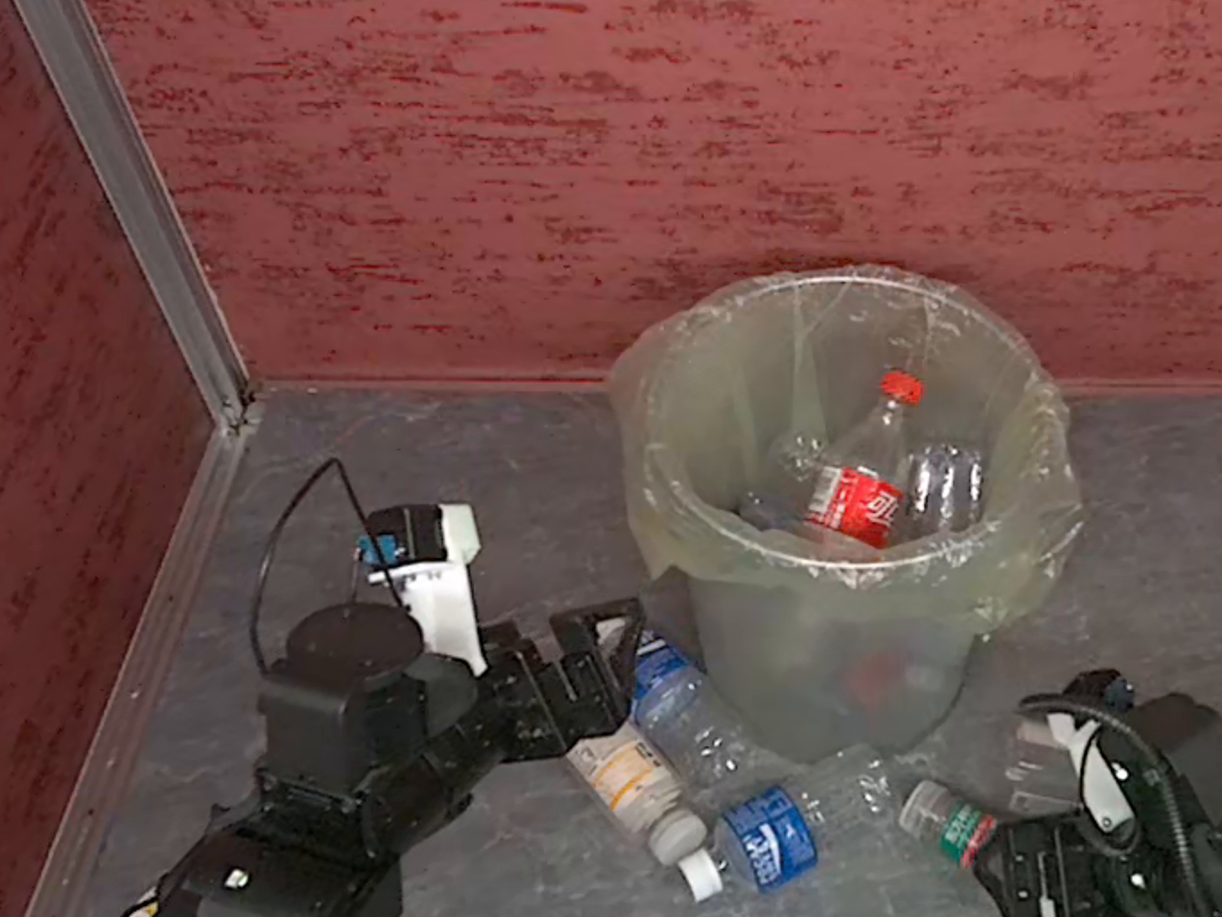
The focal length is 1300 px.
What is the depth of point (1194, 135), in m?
1.046
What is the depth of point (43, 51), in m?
0.969
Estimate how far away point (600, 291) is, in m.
1.188
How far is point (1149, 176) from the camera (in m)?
1.079
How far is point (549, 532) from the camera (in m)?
1.141
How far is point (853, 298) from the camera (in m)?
0.920
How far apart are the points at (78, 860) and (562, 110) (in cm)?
69.1
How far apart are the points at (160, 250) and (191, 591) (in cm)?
29.6
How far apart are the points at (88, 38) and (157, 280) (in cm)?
22.8
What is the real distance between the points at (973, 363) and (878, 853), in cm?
36.1
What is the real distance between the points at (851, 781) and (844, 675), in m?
0.076
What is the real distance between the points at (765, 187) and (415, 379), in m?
0.420
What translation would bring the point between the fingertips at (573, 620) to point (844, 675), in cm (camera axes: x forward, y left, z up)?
18.0, -16.6, -5.5
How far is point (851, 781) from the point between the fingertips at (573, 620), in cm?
26.4
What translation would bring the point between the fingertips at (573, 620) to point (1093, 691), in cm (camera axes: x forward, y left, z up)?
1.4, -31.0, -4.4
